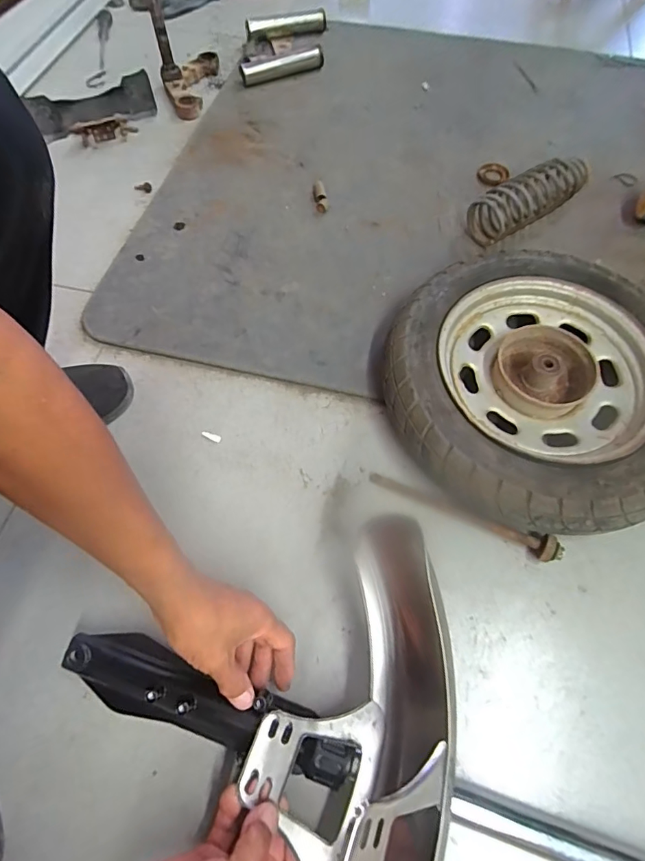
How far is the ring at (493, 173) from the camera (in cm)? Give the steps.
Opposite edges: (476, 175), (509, 175)
True size ≈ 6.0 cm
Apparent size = 509 - 476 = 33 px
Focal length ≈ 470 px
Distance = focal length × true size / apparent size = 470 × 6.0 / 33 = 85.5 cm
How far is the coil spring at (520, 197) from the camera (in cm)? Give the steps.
Opposite edges: (466, 231), (587, 166)
True size ≈ 22.9 cm
Apparent size = √((587 - 466)² + (231 - 166)²) = 137 px
Distance = focal length × true size / apparent size = 470 × 22.9 / 137 = 78.6 cm
